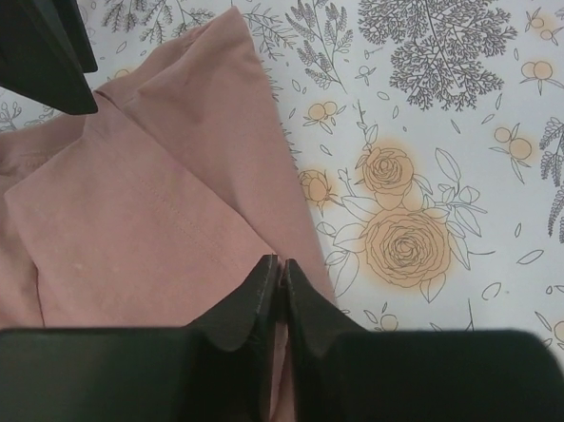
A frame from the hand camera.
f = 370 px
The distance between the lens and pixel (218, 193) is 19.0 cm.
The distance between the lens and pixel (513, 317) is 16.6 cm.
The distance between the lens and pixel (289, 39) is 22.9 cm.
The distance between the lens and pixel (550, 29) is 20.4 cm.
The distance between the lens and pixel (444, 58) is 20.9 cm.
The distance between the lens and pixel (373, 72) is 21.4 cm.
